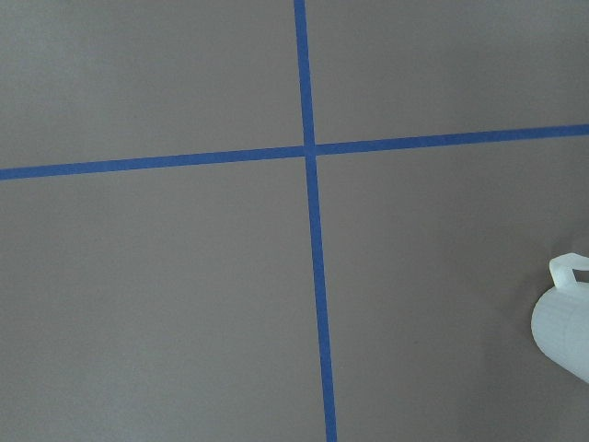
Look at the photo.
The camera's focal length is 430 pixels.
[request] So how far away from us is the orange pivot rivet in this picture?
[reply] Not in view.
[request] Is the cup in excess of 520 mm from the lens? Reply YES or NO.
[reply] NO.
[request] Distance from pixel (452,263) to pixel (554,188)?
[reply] Approximately 115 mm.
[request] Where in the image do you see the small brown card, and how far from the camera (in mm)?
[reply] No small brown card visible.
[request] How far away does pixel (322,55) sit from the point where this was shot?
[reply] Approximately 392 mm.
